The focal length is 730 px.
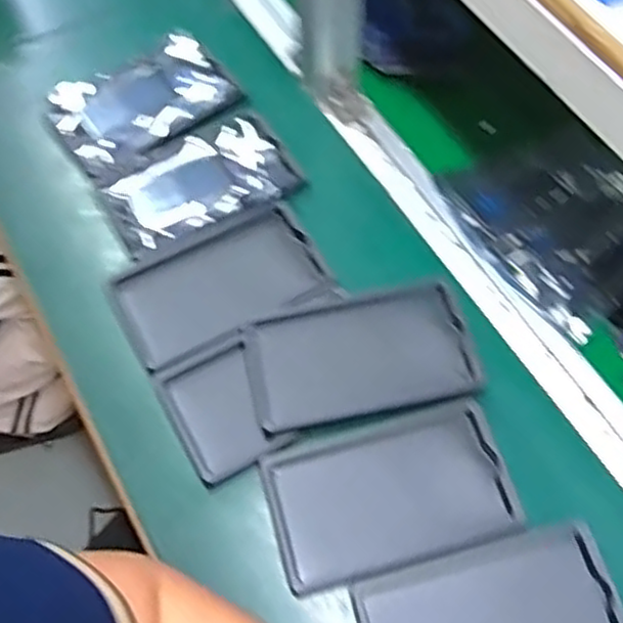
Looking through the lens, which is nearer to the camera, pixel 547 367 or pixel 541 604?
pixel 541 604

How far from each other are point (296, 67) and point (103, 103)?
7.03 inches

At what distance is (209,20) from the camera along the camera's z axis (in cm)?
73.6

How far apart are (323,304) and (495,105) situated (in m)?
0.258

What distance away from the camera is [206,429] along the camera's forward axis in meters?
0.506

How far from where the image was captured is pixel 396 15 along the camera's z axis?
666mm

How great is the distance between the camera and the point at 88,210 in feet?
2.048

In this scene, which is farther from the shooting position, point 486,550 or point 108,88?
point 108,88

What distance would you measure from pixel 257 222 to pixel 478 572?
31.0 centimetres

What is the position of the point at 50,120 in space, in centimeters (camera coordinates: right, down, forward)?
(-22.8, -16.7, 64.2)

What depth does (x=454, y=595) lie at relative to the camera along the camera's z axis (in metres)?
0.457

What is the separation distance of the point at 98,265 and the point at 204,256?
0.325ft

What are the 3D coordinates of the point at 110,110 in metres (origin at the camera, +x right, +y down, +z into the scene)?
(-0.179, -0.179, 0.656)

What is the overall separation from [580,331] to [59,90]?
484 millimetres

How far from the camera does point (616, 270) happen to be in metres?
0.550

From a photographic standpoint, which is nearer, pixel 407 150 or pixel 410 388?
pixel 410 388

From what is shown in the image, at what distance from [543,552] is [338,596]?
13.5cm

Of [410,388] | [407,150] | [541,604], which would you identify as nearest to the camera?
[541,604]

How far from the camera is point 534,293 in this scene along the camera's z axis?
0.557 meters

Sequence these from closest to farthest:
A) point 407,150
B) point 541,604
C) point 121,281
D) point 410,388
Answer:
point 541,604, point 410,388, point 121,281, point 407,150

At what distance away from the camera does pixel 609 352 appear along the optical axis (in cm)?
53.5

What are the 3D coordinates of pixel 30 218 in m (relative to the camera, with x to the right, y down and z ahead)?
(-0.250, -0.083, 0.650)

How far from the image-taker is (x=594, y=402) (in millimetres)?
531
